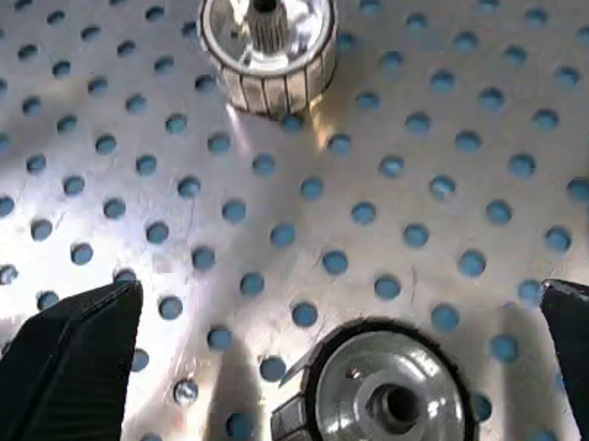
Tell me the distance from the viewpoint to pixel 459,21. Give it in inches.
7 in.
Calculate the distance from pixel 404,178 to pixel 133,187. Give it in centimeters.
8 cm.
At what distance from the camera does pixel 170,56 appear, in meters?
0.18 m.
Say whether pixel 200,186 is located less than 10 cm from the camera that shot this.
No.
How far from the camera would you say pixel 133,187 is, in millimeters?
165 mm.
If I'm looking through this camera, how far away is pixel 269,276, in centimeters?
15 cm.
